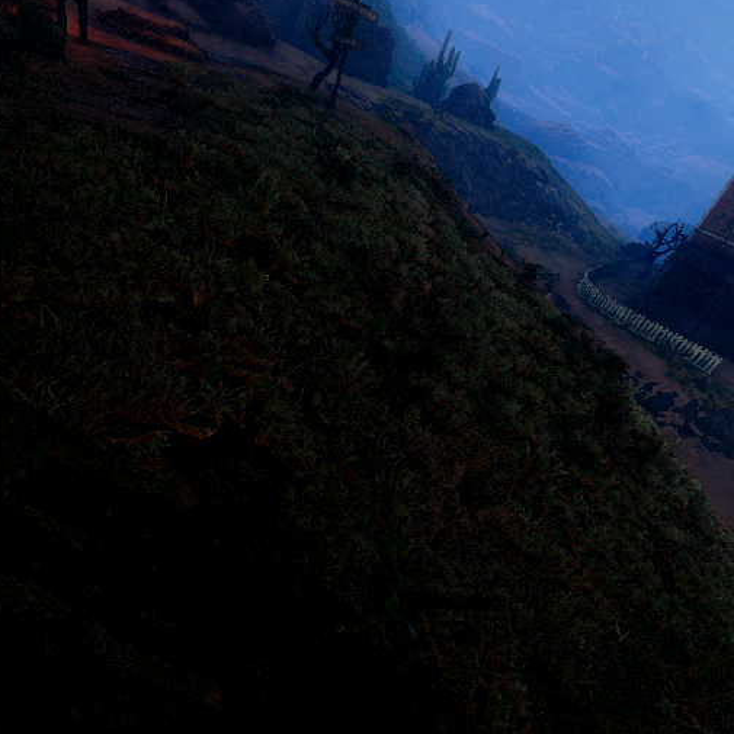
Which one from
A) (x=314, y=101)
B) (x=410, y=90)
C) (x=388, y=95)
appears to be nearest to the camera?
(x=314, y=101)

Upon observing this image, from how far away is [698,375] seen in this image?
2255 cm

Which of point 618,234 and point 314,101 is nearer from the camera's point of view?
point 314,101

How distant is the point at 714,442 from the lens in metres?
20.6

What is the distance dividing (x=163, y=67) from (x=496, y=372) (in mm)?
11438

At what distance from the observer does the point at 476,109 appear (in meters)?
46.3

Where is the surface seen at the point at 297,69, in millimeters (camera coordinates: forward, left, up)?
(27570, 4018, 17097)

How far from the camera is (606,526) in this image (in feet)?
17.4

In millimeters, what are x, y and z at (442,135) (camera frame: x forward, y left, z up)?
(36908, -5844, 17795)

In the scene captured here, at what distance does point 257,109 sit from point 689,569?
40.1ft

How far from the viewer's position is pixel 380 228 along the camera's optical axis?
810cm

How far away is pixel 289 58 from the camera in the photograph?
28511 millimetres

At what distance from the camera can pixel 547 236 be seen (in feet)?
132

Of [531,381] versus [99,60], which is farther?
[99,60]

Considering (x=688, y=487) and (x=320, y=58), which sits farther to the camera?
(x=320, y=58)

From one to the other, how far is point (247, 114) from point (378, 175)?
3257mm

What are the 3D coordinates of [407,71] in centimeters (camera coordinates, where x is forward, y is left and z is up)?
(6419, -544, 3933)

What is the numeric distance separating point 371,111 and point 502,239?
13.0 m

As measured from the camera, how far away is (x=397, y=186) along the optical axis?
11227mm

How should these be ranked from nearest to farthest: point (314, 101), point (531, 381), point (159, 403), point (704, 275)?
point (159, 403) < point (531, 381) < point (314, 101) < point (704, 275)

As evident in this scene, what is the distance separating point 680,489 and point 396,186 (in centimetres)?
844

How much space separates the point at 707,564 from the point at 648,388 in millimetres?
17464

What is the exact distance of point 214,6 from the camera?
2533 cm
